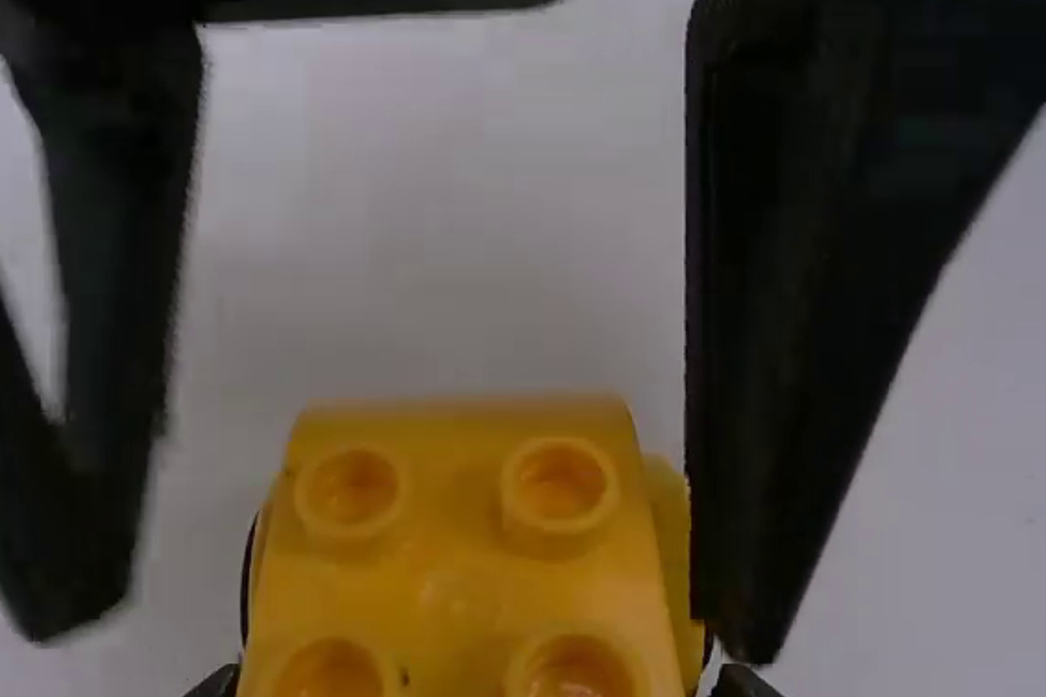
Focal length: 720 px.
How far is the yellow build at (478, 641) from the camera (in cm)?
5.9
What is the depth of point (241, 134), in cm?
20.6
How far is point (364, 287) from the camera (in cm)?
16.5
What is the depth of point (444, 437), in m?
0.070
